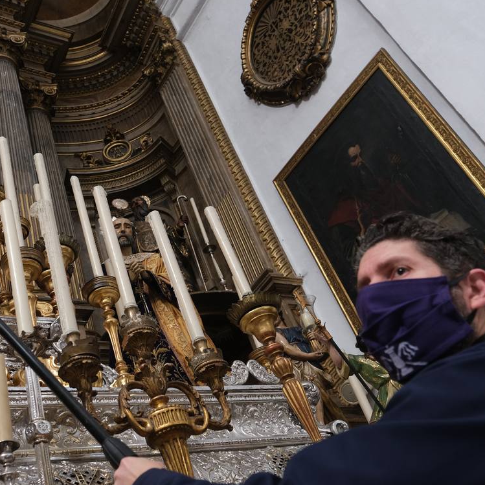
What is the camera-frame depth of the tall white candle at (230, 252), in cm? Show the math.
Edge pixels: (209, 205), (246, 295)
Physical span parallel to the image plane ≈ 31.1 cm
Apparent span = √((246 - 209)² + (295 - 205)²) = 97 px
Focal length ≈ 580 px
Depth = focal length × physical span / apparent span = 580 × 31.1 / 97 = 186.0 cm
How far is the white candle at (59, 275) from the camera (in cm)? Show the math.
Edge pixels: (40, 194), (73, 340)
Physical span parallel to the image plane ≈ 39.3 cm
Apparent span = √((73 - 40)² + (340 - 194)²) = 150 px
Depth = focal length × physical span / apparent span = 580 × 39.3 / 150 = 152.0 cm
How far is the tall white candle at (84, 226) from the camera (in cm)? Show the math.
Edge pixels: (74, 175), (98, 276)
Physical span parallel to the image plane ≈ 37.1 cm
Apparent span = √((98 - 74)² + (276 - 175)²) = 104 px
Depth = focal length × physical span / apparent span = 580 × 37.1 / 104 = 206.9 cm
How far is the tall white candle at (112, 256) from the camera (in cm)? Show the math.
Edge pixels: (94, 186), (128, 308)
Physical span parallel to the image plane ≈ 36.8 cm
Apparent span = √((128 - 94)² + (308 - 186)²) = 127 px
Depth = focal length × physical span / apparent span = 580 × 36.8 / 127 = 168.1 cm
